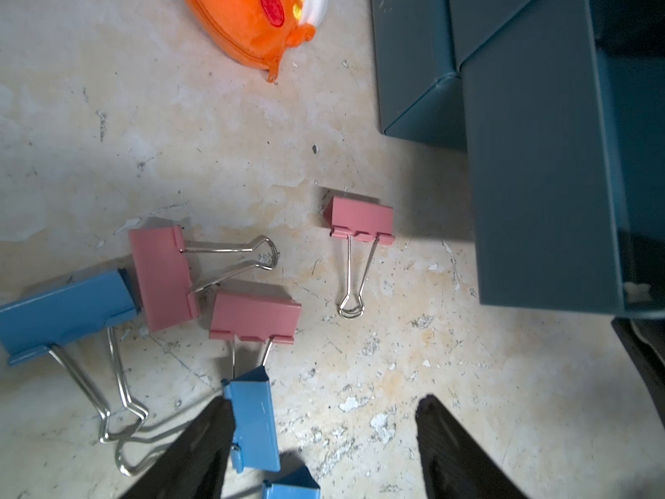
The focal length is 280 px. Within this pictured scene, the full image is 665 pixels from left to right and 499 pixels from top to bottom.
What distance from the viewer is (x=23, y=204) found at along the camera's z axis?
0.140 meters

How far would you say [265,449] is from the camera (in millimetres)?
156

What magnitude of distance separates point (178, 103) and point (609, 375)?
0.517 meters

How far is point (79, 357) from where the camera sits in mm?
142

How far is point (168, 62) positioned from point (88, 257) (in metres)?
0.122

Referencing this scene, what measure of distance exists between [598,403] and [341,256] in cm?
35.9

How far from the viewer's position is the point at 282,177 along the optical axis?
199 mm

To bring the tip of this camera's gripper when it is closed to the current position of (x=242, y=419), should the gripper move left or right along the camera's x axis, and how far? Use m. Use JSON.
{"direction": "left", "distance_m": 0.050}

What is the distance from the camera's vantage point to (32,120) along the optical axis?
0.146m

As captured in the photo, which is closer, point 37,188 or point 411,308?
point 37,188

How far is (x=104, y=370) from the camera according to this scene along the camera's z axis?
5.71 inches

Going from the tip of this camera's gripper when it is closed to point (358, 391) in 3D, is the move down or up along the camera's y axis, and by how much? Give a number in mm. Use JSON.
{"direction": "down", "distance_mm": 45}

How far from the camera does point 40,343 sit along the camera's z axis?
127 mm

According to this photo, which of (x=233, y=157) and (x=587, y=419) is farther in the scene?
(x=587, y=419)

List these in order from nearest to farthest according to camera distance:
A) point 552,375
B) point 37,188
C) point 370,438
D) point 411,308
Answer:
point 37,188 < point 370,438 < point 411,308 < point 552,375

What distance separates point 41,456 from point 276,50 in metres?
0.243

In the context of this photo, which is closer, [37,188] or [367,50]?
[37,188]

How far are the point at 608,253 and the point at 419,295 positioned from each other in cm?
13.7

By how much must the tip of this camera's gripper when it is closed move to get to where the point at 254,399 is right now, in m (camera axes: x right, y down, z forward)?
(-0.043, 0.027, 0.058)

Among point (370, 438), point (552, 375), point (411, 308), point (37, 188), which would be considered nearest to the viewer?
point (37, 188)

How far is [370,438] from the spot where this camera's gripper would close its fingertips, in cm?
13.4

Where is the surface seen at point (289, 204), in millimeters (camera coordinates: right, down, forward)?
(-31, -30, 198)

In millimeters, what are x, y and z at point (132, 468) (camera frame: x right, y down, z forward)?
(-105, 108, 145)

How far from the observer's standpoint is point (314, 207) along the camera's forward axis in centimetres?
20.6

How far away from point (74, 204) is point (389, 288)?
0.674ft

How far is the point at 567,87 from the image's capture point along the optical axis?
11.7 cm

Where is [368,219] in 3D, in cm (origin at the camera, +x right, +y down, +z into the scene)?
(2.5, -2.0, 20.2)
